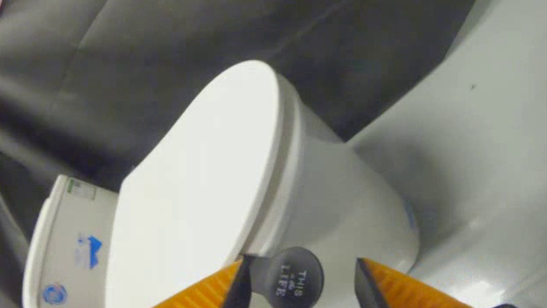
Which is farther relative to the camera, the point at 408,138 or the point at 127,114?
the point at 127,114

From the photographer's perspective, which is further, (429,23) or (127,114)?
(127,114)

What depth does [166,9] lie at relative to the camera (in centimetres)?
39.2

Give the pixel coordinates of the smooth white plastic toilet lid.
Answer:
(201, 188)

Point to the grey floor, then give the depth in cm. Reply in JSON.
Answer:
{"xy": [507, 154], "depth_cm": 25.5}

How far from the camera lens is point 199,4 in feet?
1.279

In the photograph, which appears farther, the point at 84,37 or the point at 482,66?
the point at 84,37

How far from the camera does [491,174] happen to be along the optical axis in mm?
263

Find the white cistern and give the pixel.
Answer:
[66, 254]

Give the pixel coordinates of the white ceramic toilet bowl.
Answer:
(350, 197)

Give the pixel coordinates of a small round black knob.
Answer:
[290, 280]

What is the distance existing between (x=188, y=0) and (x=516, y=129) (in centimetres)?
53.4

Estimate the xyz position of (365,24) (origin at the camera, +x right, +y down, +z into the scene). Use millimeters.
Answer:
(147, -246, 403)

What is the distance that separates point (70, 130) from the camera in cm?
59.2

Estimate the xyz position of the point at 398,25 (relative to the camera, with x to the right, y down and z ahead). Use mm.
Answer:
(207, -251, 396)

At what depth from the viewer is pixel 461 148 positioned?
1.024ft

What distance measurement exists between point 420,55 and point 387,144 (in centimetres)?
20.6

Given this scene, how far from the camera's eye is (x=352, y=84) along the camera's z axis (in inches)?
19.35

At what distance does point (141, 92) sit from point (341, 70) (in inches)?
15.92

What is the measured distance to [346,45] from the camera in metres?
0.436

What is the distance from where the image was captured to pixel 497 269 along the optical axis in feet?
0.660

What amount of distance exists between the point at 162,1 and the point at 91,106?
33.9 cm
